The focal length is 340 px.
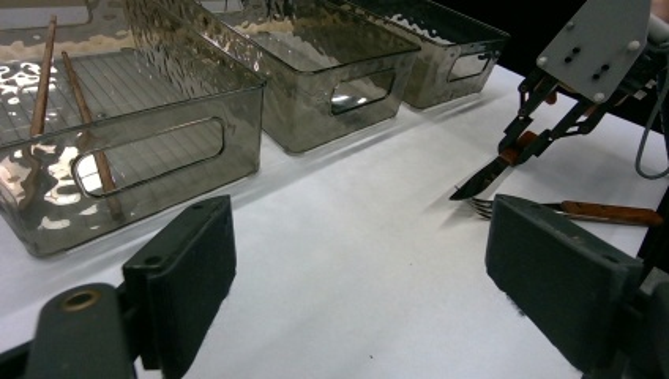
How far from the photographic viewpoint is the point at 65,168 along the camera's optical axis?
0.548ft

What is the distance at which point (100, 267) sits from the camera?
19.1cm

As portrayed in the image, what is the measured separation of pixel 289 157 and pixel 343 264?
4.50 inches

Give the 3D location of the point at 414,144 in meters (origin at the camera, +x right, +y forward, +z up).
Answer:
(0.082, 0.344, 0.045)

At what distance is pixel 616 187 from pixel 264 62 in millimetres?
371

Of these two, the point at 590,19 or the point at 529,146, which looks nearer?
the point at 590,19

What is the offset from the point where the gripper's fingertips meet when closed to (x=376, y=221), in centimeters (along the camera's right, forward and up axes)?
(2.2, 14.3, -1.8)

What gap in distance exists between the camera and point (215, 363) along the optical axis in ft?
0.542

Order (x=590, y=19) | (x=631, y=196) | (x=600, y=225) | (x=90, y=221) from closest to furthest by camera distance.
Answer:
(x=90, y=221) → (x=590, y=19) → (x=600, y=225) → (x=631, y=196)

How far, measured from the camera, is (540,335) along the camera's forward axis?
208mm

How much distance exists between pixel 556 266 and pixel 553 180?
318 millimetres

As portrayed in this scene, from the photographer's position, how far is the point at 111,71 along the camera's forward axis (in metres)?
0.344

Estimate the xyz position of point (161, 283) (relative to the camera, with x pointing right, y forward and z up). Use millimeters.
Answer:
(-31, 62, -17)

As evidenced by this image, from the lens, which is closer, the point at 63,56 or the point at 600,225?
the point at 600,225

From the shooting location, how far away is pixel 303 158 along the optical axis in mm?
296

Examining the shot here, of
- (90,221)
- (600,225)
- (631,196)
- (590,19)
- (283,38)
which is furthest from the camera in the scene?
(283,38)

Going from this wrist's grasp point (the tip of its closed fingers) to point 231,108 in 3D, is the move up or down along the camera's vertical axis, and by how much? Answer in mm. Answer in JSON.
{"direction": "up", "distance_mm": 57}

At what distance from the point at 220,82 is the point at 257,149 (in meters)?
0.065

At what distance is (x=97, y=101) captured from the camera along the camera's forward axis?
11.94 inches

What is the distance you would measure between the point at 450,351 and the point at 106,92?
355mm

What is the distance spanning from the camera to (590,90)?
0.255 metres

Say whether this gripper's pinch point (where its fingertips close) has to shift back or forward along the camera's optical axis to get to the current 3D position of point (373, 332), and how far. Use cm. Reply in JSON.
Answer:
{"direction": "forward", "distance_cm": 7.9}

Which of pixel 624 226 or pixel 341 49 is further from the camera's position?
pixel 341 49

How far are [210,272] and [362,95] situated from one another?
28.4 centimetres

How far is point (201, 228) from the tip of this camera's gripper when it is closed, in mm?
54

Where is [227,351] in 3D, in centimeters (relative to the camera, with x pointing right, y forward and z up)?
(-5.2, 17.1, -8.1)

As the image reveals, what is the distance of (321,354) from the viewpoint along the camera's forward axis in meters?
0.178
